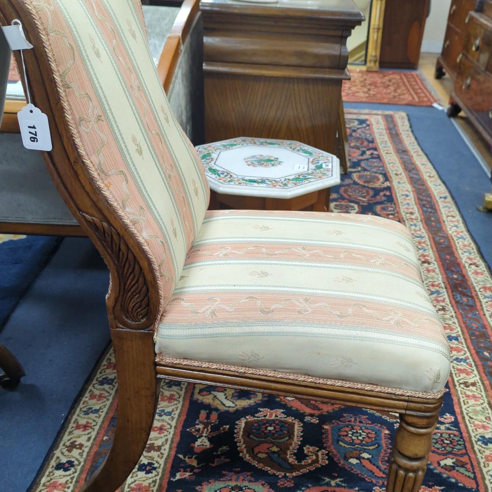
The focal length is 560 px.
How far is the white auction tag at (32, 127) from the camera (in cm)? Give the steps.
Edges: (30, 103), (38, 151)
Real size ≈ 6.6 cm
Size in pixels = sqrt((38 - 30)^2 + (151 - 103)^2) = 49 px
Distance = focal length * real size / size in pixels = 560 * 6.6 / 49 = 75.4 cm
